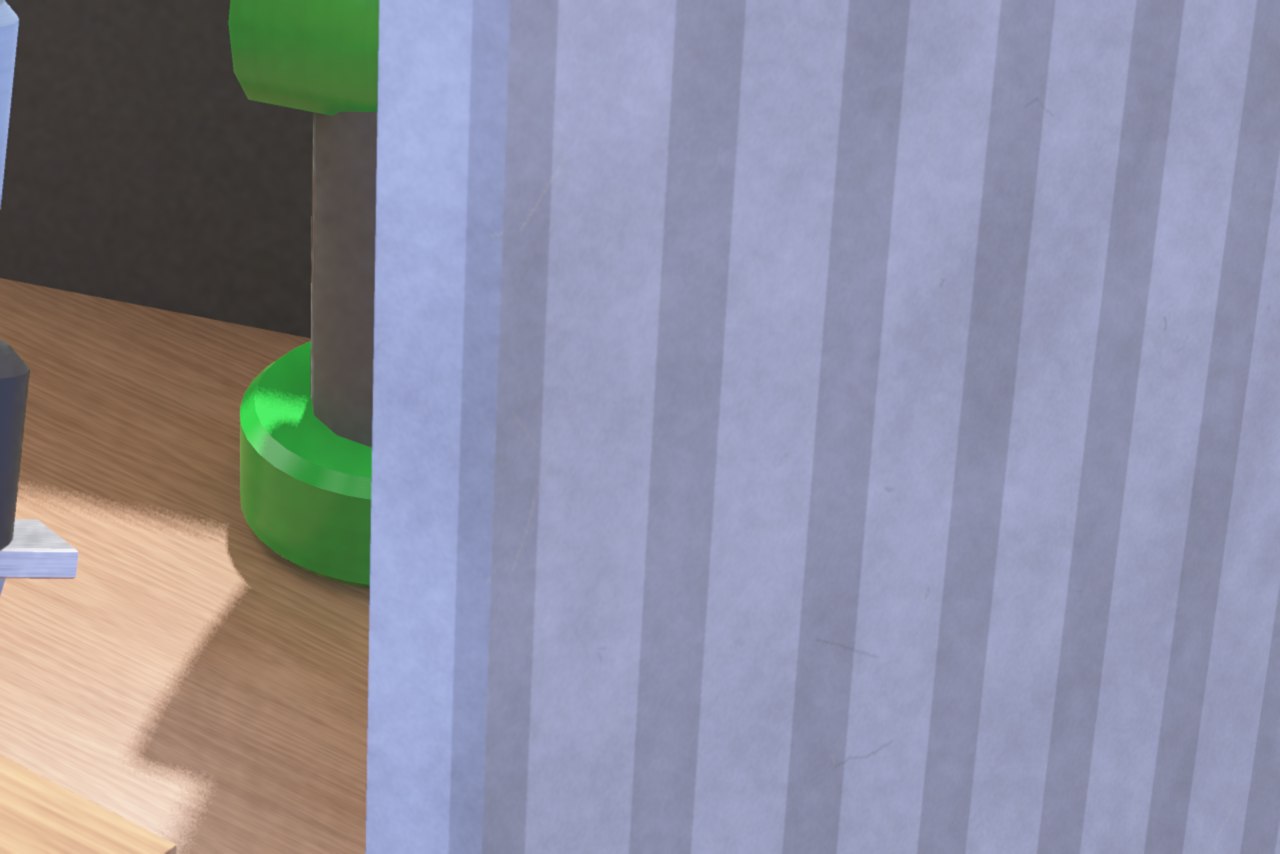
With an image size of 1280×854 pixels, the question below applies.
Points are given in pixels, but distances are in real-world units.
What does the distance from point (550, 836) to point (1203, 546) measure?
0.196 m

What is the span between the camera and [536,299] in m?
0.535

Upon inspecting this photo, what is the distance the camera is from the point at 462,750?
56.6cm

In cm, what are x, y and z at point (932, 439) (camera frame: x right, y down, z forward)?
(4.4, 0.2, 64.2)

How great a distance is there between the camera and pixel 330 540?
1140 mm

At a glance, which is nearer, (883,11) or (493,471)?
(493,471)

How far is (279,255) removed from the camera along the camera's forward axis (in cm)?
125.2

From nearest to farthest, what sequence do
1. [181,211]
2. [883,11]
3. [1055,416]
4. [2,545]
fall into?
[883,11] < [1055,416] < [2,545] < [181,211]

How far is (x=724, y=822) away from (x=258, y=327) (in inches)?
25.85

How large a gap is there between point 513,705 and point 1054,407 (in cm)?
14.2

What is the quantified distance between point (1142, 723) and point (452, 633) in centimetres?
22.3

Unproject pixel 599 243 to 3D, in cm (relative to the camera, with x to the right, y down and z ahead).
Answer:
(-0.5, -2.3, 54.3)

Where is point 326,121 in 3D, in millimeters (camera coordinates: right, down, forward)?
(-81, -79, 1107)

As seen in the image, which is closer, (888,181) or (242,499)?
(888,181)

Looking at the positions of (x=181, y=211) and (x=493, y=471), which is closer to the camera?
(x=493, y=471)

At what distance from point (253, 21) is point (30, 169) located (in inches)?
7.92

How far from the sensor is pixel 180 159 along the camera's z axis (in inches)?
49.05

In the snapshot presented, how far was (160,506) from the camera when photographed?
1.180 meters

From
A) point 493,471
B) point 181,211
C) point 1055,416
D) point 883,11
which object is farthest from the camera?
point 181,211

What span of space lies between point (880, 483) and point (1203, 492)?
0.121 m

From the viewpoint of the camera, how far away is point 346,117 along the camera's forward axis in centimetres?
109.9

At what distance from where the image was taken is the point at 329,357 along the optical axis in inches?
44.90

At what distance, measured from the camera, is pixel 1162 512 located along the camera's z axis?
0.724m
